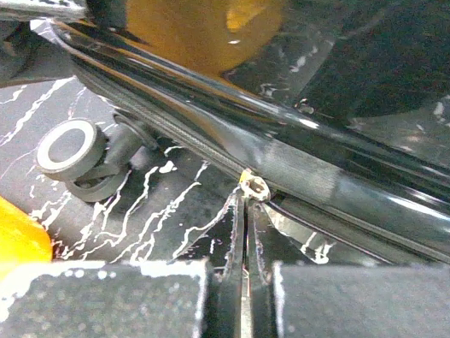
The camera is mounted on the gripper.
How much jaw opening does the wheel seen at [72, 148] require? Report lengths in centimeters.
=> About 5.1 centimeters.
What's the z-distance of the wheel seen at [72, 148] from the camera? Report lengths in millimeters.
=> About 253 millimeters.
